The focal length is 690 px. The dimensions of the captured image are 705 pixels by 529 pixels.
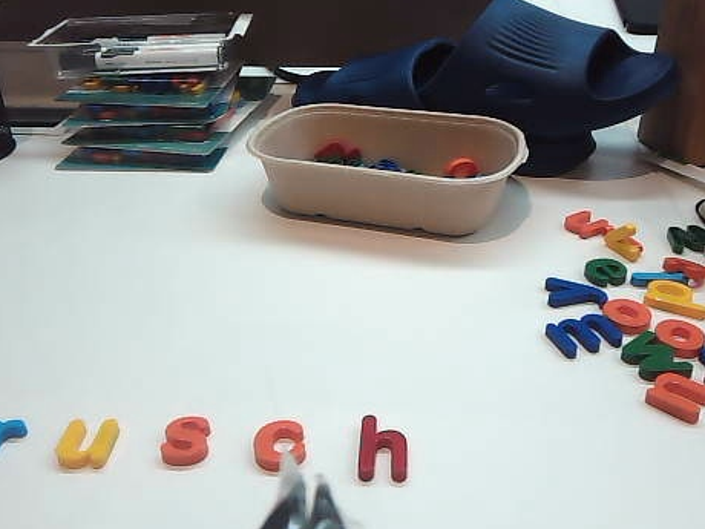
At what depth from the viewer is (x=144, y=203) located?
511mm

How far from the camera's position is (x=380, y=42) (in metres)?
0.695

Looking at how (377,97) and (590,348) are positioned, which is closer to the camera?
(590,348)

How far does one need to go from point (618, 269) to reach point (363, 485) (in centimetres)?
21.2

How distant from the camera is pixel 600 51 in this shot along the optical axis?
522mm

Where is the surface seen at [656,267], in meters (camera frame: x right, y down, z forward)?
(0.184, 0.002, 0.418)

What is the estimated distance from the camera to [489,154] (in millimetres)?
495

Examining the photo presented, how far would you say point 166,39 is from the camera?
626 millimetres

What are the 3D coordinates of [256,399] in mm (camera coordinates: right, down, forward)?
(-45, 63, 335)

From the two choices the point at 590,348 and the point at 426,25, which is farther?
the point at 426,25

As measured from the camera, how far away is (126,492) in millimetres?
292

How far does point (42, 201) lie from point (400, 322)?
300 millimetres

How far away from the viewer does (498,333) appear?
0.370 metres

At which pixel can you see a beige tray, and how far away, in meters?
(385, 192), 0.441 meters

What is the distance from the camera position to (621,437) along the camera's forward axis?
30.6 centimetres

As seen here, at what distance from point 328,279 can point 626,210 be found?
21.8cm

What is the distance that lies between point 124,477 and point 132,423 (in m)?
0.031

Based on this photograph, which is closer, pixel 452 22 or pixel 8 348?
pixel 8 348
